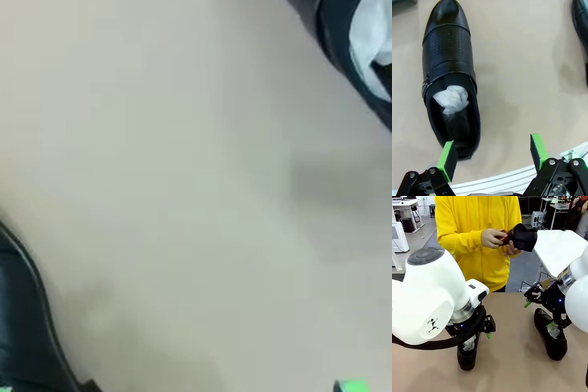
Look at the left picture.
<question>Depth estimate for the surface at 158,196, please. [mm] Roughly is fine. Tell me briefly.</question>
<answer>379 millimeters.</answer>
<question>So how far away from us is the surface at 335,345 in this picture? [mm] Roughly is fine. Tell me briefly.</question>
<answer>Depth: 351 millimeters.</answer>
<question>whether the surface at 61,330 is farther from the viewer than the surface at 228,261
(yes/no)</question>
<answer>Yes</answer>
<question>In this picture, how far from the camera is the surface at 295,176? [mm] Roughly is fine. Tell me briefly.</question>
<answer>Its depth is about 343 millimeters.</answer>
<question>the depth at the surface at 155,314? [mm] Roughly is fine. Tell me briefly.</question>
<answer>It's about 396 millimeters away.</answer>
